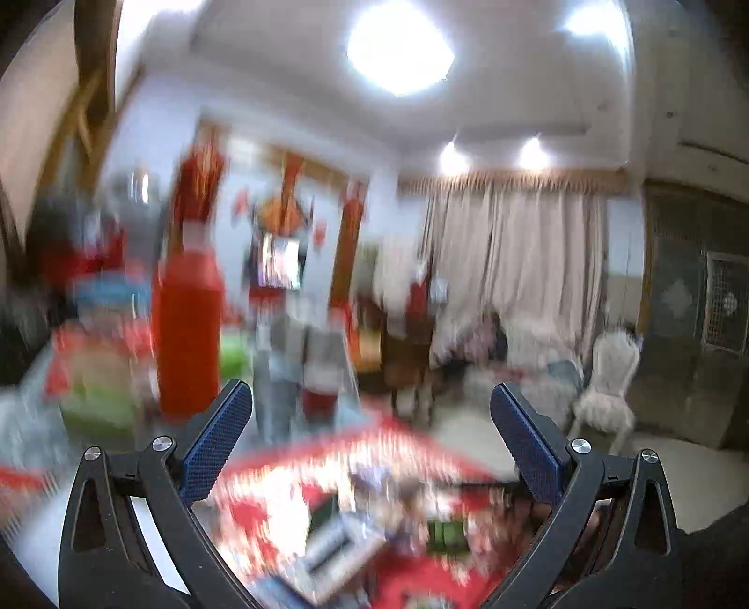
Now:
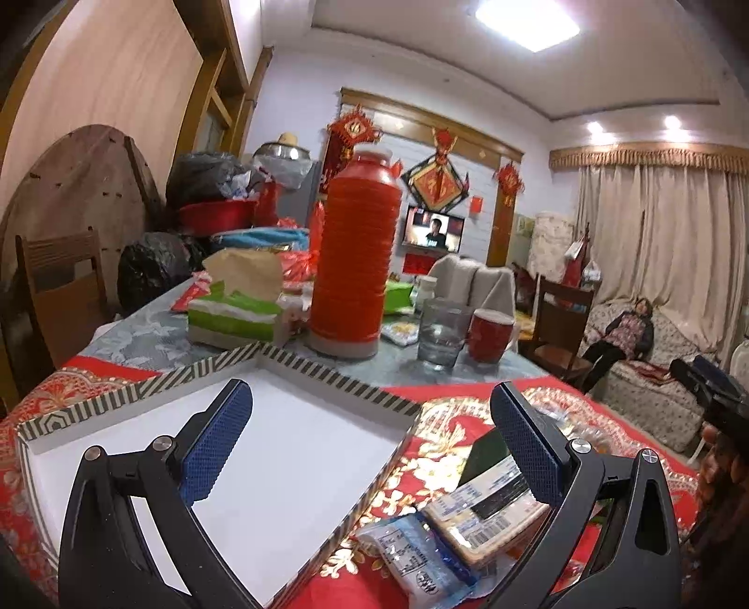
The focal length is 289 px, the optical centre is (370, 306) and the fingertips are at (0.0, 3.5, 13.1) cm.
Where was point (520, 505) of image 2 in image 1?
[348, 560]
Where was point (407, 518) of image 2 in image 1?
[271, 580]
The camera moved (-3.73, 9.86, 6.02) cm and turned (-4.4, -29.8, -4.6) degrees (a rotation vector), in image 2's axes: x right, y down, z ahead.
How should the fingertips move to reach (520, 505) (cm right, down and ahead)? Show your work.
In image 1: (348, 560)
Lens distortion: too large to triangulate
Depth by eye: about 13.2 cm
Right of the camera: about 9.5 cm
Down from the camera: about 12.6 cm
From the fingertips = (right, down, depth) - fingertips = (9.5, 12.6, 13.2) - (0.0, 3.5, 13.1) = (9.5, 9.1, 0.1) cm
Between the fingers? no
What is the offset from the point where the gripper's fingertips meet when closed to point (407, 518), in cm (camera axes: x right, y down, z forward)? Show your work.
In image 1: (271, 580)
Lens distortion: too large to triangulate
Depth by eye: about 15.0 cm
Right of the camera: about 2.4 cm
Down from the camera: about 13.8 cm
From the fingertips = (right, down, depth) - fingertips = (2.4, 13.8, 15.0) - (0.0, 3.5, 13.1) = (2.4, 10.3, 1.9) cm
Between the fingers? no
